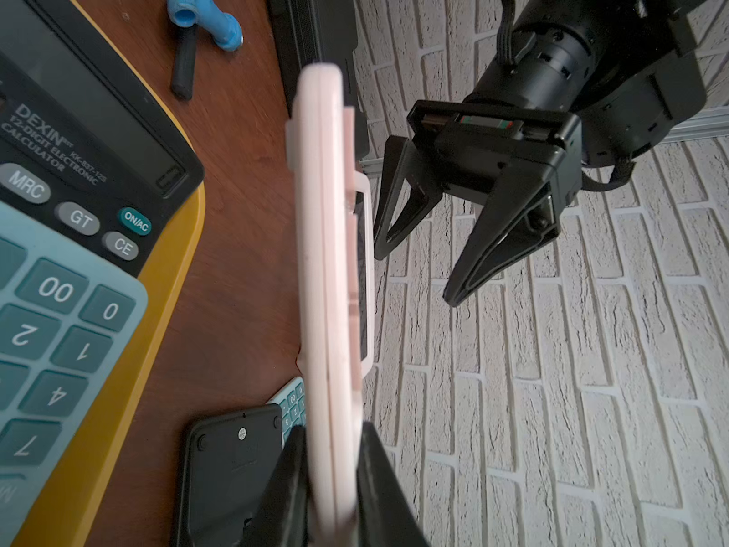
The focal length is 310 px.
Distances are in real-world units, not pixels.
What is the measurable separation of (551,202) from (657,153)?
0.74m

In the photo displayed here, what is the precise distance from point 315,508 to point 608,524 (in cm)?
60.9

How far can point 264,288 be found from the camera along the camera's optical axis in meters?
0.35

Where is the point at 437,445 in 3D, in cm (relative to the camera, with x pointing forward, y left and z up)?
(55.6, -12.4, -27.9)

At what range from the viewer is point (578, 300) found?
23.52 inches

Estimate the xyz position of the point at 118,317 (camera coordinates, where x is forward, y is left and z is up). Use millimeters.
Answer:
(124, 108, -18)

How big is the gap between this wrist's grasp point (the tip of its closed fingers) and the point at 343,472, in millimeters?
36

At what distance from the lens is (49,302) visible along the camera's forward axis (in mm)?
100

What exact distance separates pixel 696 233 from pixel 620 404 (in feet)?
1.05

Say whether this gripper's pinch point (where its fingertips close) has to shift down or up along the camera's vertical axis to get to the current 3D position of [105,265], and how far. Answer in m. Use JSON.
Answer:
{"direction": "up", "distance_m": 0.052}

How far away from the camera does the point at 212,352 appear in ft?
0.89

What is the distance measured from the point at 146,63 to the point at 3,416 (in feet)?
0.73

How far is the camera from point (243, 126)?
311 mm

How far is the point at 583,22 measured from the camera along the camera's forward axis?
0.601 feet

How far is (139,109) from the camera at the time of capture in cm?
13.6

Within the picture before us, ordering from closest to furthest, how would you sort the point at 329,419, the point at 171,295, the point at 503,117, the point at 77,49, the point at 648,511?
the point at 329,419 → the point at 77,49 → the point at 171,295 → the point at 503,117 → the point at 648,511

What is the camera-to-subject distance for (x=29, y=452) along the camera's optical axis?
101 millimetres

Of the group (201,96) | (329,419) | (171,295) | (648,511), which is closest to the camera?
(329,419)

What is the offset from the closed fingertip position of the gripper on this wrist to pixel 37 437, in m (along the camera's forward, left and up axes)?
(0.007, 0.112, -0.008)

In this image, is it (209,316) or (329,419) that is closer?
(329,419)

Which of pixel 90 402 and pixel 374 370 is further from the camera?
pixel 374 370

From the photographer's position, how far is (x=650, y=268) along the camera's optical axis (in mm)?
591

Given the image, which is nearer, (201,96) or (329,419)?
(329,419)

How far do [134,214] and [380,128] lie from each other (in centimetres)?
66.6

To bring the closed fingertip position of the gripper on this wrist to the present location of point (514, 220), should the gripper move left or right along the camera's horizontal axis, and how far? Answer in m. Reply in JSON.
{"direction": "right", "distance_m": 0.084}

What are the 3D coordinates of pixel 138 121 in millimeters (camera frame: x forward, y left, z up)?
(137, 109, 68)

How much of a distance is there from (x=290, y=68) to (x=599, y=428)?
0.67m
